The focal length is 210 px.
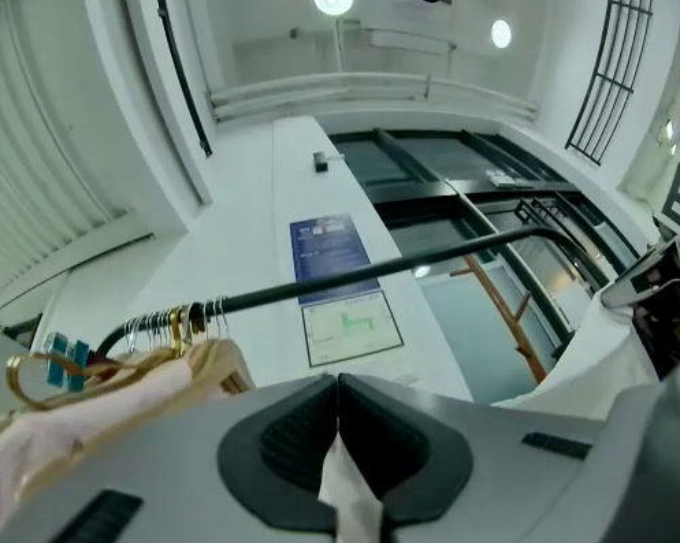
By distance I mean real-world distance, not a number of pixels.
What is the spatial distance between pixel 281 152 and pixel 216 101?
183.4 centimetres

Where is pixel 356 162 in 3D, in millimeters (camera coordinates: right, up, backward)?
(213, 1396, -2459)

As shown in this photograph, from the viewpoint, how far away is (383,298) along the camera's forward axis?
2.359 ft

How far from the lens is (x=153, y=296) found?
756 millimetres

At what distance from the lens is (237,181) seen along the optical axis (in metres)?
1.33

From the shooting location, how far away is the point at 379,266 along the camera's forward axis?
323mm

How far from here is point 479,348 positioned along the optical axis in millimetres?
941

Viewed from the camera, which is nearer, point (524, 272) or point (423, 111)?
point (524, 272)

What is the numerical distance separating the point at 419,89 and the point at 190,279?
13.173ft

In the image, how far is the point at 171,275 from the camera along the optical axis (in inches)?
32.55

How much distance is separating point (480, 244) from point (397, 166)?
2464mm

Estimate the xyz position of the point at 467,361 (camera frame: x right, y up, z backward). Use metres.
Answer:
(0.644, -0.454, -0.905)

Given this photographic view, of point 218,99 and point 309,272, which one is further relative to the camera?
point 218,99

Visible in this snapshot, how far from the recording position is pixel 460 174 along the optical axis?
2.27m

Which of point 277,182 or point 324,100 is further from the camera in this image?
point 324,100

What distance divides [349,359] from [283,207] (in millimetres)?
847

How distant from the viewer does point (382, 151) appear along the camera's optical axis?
2.69 m

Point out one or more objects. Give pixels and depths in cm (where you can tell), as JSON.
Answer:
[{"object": "rail", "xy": [367, 272], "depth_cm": 31.9}, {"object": "white cloth", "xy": [348, 510]}]
